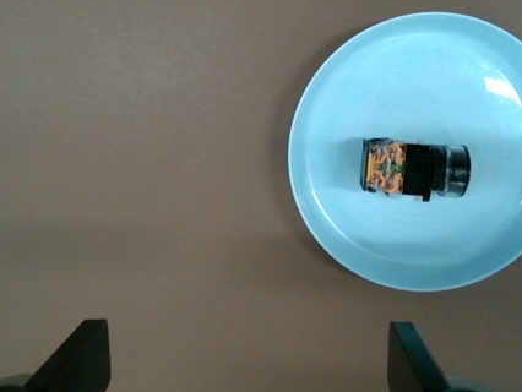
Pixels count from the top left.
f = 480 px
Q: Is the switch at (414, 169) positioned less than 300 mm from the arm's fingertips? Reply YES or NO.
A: YES
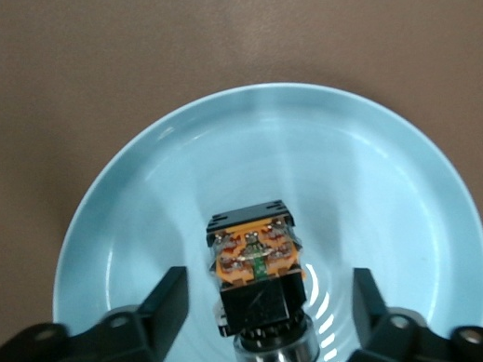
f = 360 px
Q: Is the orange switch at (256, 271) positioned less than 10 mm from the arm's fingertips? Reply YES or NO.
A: NO
